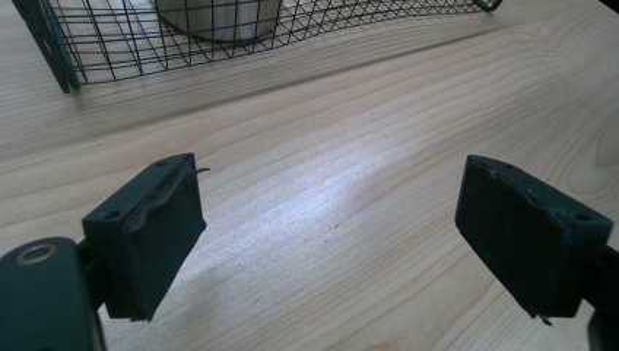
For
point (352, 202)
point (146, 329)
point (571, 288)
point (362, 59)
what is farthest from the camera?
point (362, 59)

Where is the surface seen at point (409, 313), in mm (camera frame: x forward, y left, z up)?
(142, -45, -62)

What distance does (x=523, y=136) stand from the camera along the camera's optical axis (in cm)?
22.5

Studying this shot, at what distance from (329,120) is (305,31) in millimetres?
82

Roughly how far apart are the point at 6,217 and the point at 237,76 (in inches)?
5.08

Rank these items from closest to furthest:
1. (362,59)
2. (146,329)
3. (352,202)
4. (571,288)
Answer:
(571,288), (146,329), (352,202), (362,59)

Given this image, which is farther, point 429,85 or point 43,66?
point 429,85

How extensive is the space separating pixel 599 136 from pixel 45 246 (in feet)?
1.100

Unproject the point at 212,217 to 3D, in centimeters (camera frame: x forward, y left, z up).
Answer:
(14.6, 4.5, -1.9)

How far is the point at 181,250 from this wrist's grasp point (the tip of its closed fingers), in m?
0.055

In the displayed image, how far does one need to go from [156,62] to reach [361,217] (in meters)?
0.149

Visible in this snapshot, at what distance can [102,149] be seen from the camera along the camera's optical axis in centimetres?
15.1

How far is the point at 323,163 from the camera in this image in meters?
0.175

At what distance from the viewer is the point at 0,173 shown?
136 millimetres

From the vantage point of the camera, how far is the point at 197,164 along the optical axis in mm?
158

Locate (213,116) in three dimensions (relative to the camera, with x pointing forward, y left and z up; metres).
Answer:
(0.175, 0.053, 0.033)

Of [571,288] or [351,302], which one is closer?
[571,288]

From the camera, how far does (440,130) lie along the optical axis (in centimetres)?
20.9

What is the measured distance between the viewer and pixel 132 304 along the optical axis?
72 millimetres

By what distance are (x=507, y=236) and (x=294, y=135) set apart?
124 millimetres

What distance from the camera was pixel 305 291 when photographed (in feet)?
0.450

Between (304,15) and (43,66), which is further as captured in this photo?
(304,15)

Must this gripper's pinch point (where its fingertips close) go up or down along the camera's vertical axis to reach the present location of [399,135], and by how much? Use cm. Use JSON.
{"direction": "up", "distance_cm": 2.7}

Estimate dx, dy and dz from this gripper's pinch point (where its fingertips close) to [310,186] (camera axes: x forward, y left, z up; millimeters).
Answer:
(54, 10, -4)

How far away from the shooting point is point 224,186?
155 millimetres

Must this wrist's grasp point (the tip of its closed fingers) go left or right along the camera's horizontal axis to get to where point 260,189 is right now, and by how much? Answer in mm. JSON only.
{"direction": "left", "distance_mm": 34}

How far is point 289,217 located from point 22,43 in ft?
0.578
